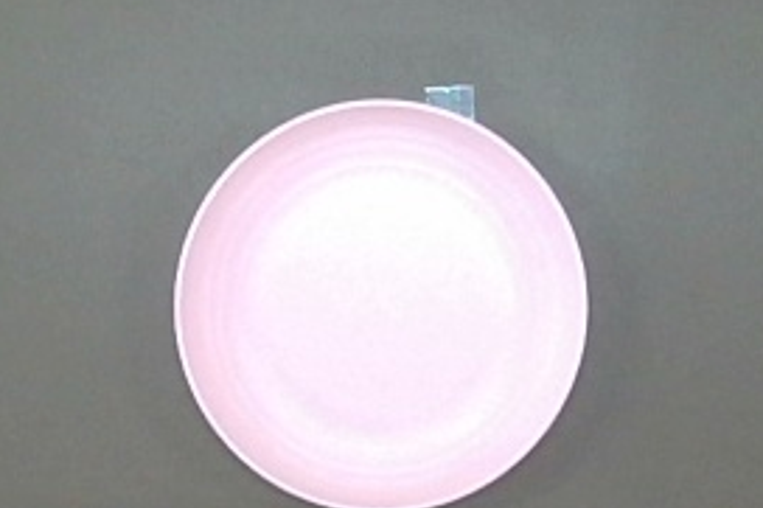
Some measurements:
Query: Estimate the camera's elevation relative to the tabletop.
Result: Approx. 54.9 cm.
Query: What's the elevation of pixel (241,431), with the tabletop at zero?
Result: Approx. 1.8 cm.
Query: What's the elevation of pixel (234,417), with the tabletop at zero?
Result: Approx. 1.8 cm.
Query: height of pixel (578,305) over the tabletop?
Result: Approx. 1.9 cm.
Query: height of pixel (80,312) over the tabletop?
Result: Approx. 0.0 cm.
